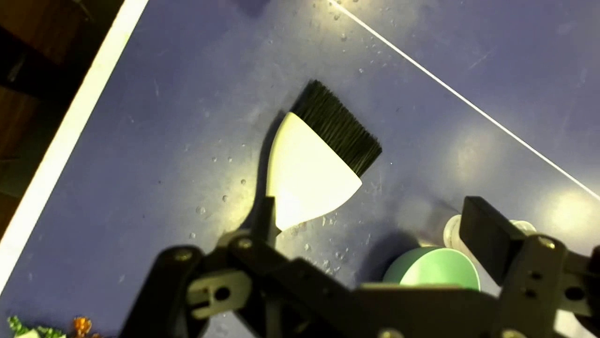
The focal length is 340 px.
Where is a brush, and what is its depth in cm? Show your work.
Location: (326, 149)
Endpoints: (274, 137), (353, 194)
Size in the image = √((353 - 274)² + (194 - 137)²) = 97 px
Actual size ≈ 13.8 cm
Depth = focal length × actual size / size in the image = 340 × 13.8 / 97 = 48.4 cm
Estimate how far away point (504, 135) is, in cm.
64.9
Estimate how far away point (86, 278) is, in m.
0.39
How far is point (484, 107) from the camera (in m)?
0.62
